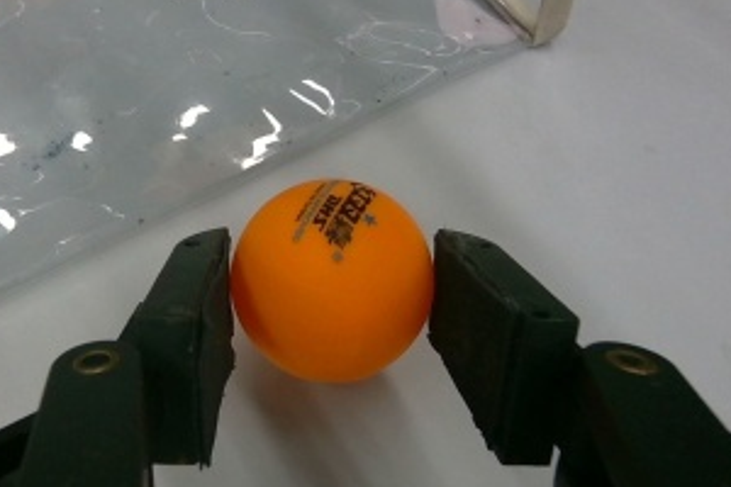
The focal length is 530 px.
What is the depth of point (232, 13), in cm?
17.7
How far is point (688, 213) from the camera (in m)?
0.152
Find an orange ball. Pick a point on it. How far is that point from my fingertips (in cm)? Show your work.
Where the fingertips would meet: pixel (331, 271), depth ≈ 11.2 cm
Orange ball: pixel (330, 283), depth ≈ 7.6 cm
Ahead = object depth − fingertip depth = 7.6 − 11.2 = -3.6 cm
Right of the fingertips ≈ -0.3 cm
Down from the fingertips ≈ 0.0 cm
Straight-line distance = √(ahead² + right² + down²) = √((-3.6)² + (-0.3)² + 0.0²) = 3.6 cm
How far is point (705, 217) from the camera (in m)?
0.152
